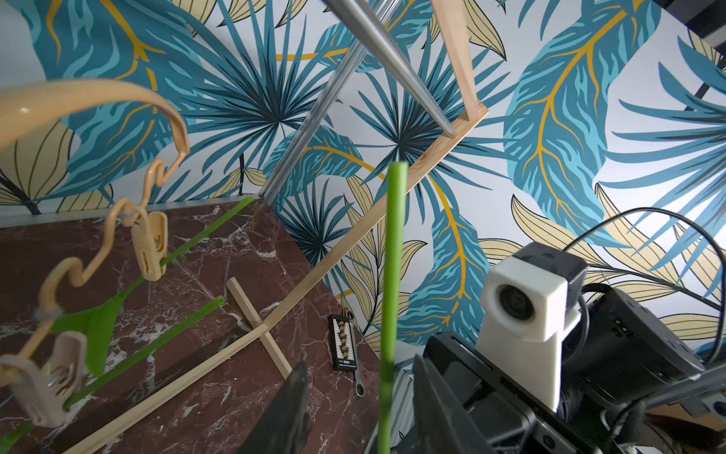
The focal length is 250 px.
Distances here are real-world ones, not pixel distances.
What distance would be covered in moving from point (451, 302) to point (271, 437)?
730 mm

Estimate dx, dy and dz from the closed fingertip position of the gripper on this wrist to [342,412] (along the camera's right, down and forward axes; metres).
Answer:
(-0.048, 0.365, 0.510)

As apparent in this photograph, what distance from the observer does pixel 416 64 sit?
659mm

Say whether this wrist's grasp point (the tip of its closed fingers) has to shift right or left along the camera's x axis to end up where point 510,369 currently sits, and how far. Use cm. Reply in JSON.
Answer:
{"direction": "right", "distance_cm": 9.4}

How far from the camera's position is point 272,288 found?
0.69m

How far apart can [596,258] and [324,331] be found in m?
0.68

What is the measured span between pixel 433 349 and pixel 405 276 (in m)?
0.59

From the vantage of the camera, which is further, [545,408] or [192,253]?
[192,253]

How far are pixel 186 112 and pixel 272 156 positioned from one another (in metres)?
0.30

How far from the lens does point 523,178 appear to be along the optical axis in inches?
23.24

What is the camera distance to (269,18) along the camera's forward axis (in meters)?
0.50

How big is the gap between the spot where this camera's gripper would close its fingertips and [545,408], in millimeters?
130

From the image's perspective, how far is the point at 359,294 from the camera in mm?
855

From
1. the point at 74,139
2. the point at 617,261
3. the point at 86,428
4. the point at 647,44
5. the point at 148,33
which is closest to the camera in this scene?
the point at 86,428

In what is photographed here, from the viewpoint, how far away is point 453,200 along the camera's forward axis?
2.190ft

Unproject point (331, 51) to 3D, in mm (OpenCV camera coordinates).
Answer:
(-81, -430, 671)

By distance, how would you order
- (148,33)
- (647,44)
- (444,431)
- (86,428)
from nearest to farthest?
(444,431) < (86,428) < (148,33) < (647,44)

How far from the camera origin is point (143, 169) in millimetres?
552

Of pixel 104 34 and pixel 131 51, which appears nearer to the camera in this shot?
pixel 104 34

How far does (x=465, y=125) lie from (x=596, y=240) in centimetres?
46.2

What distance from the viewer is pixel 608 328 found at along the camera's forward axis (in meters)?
0.18

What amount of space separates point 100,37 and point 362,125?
540 mm

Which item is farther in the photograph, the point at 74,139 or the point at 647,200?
the point at 647,200

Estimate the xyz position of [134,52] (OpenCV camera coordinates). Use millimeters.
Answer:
(-358, -255, 398)

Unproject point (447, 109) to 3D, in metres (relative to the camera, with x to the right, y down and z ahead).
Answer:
(0.215, -0.275, 0.641)

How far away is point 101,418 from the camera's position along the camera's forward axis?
36.0cm

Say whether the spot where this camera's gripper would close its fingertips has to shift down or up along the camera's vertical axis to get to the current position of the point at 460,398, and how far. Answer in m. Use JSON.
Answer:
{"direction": "down", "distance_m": 0.044}
